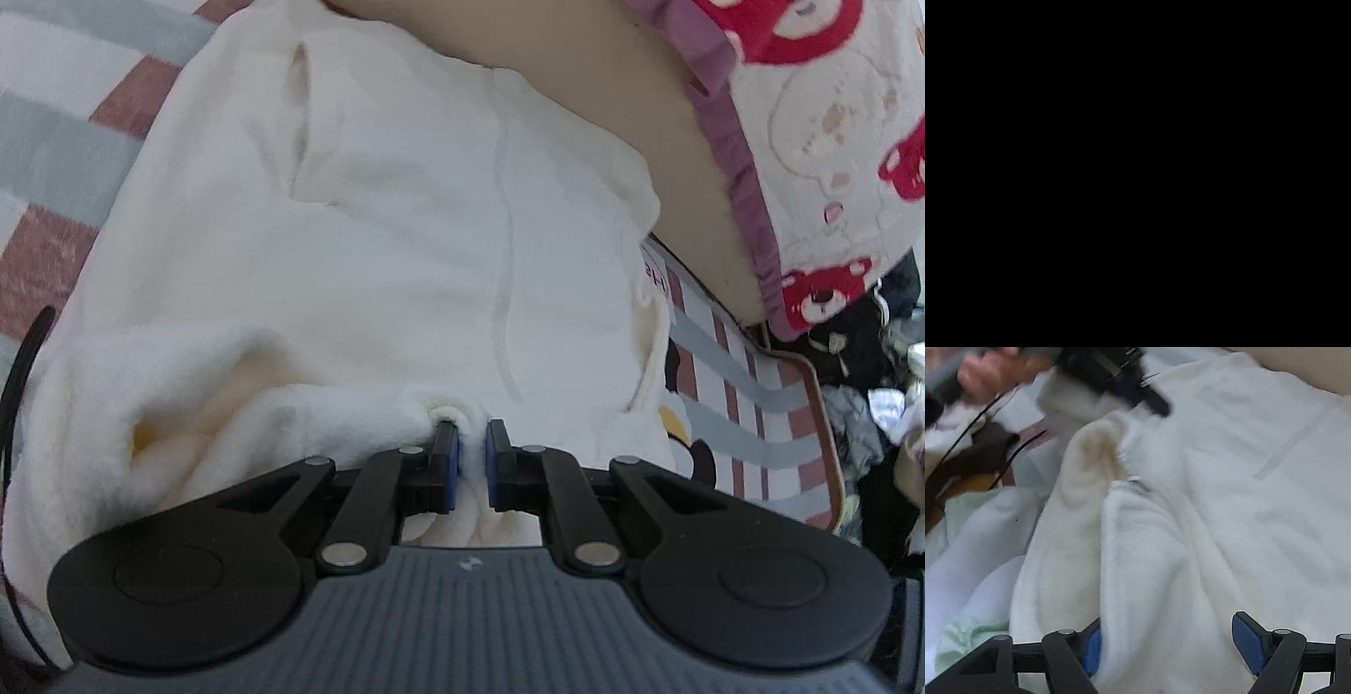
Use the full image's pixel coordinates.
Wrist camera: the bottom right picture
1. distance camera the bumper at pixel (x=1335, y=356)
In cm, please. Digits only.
37.4
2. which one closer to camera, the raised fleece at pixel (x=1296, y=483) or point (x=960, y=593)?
point (x=960, y=593)
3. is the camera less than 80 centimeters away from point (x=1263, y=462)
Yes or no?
Yes
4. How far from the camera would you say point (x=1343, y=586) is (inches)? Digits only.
8.6
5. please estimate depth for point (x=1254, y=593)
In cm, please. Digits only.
21.9
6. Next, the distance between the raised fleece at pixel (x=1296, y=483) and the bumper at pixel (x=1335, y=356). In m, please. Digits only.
0.312
